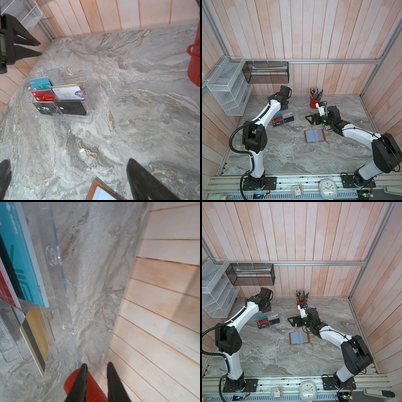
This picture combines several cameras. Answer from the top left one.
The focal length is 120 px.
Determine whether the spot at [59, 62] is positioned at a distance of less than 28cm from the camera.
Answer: no
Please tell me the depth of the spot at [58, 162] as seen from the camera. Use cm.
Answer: approx. 28.0cm
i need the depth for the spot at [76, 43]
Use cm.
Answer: approx. 51.5cm
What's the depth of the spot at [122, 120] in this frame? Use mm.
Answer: approx. 286mm
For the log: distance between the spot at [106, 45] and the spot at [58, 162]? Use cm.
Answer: approx. 37.3cm
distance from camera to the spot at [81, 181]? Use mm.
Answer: approx. 247mm
